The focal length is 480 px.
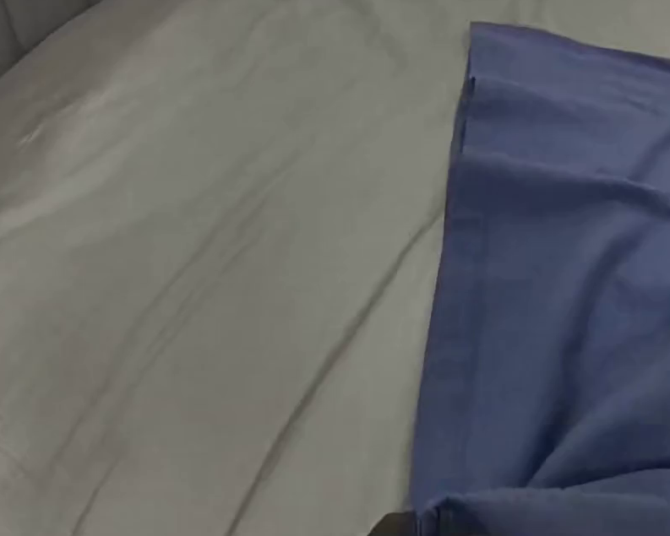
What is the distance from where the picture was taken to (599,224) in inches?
8.66

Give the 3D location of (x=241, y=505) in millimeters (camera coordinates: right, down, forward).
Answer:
(-36, 82, 154)

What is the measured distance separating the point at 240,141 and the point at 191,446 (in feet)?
0.610

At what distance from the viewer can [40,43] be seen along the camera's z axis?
1.654 feet

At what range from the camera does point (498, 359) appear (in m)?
0.180

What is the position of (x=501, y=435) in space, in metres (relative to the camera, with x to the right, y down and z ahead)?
(0.060, 0.061, 0.160)

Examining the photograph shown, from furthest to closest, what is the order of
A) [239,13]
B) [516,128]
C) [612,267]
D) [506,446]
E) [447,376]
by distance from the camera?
[239,13] > [516,128] > [612,267] > [447,376] > [506,446]

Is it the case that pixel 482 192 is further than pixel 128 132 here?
No

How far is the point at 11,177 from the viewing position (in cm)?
30.1

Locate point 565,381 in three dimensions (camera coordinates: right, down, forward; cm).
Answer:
(9.0, 4.5, 17.0)

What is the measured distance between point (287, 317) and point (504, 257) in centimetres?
10.3

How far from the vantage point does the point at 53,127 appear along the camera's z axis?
337 millimetres

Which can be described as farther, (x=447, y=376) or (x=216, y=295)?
(x=216, y=295)

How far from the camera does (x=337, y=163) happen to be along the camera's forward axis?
26.5 centimetres

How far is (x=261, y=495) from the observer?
15.6 cm

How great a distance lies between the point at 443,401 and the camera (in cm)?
17.2

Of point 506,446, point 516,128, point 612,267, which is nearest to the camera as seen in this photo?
point 506,446

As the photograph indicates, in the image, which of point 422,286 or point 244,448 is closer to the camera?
point 244,448

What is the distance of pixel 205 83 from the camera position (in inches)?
13.55

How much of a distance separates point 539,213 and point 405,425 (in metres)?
0.132

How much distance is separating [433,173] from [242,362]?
0.465 feet

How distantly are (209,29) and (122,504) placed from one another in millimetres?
406
